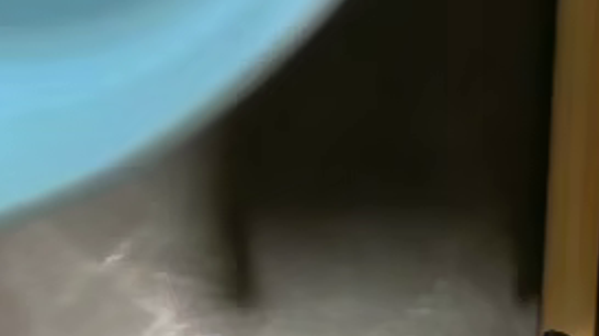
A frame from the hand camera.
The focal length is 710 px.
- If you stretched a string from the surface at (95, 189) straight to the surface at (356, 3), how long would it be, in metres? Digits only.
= 0.048
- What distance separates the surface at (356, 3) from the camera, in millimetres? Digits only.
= 101
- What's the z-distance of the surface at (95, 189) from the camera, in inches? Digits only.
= 4.4
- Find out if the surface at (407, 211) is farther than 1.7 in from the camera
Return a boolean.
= True
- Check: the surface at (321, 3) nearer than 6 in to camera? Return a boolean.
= True
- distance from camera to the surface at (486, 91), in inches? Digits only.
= 4.1
